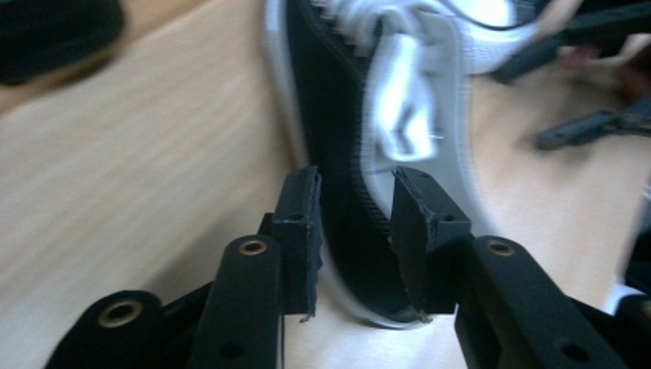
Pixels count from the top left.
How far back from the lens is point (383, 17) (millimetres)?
159 mm
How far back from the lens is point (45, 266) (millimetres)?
147 mm
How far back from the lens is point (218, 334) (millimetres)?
50 mm
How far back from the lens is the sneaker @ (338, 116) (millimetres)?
159 mm
